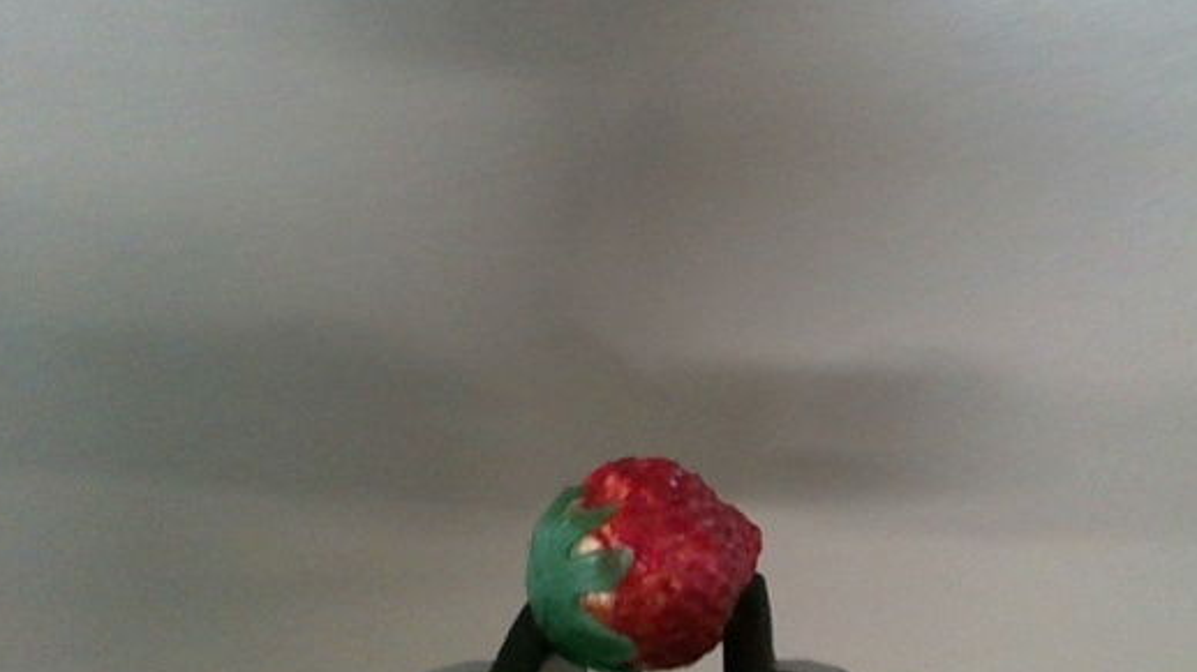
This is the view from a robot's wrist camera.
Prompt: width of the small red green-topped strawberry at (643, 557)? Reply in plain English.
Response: About 3.0 cm, judging by the image.

